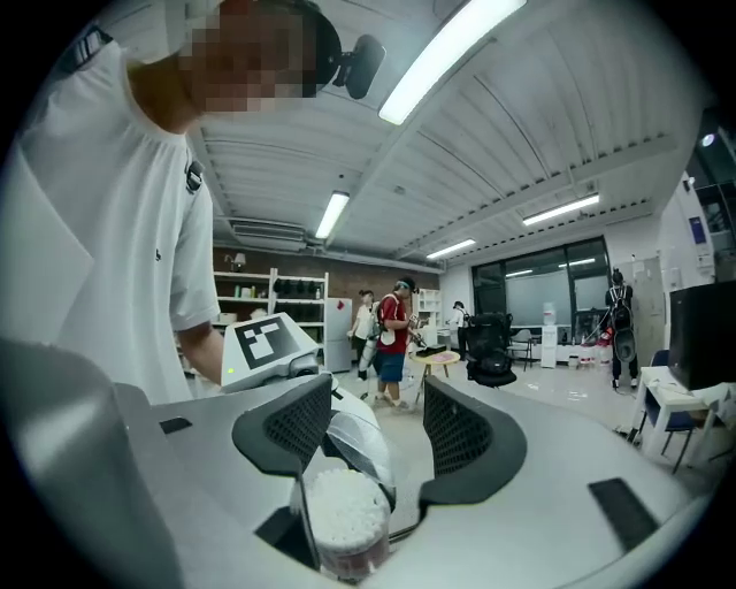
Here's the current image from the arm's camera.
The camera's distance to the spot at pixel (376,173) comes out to 1.58 metres.
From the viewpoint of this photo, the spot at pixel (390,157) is 1.36 metres away.
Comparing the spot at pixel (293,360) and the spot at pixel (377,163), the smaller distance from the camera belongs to the spot at pixel (293,360).
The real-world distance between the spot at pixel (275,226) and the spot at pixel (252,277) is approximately 1.10 metres.
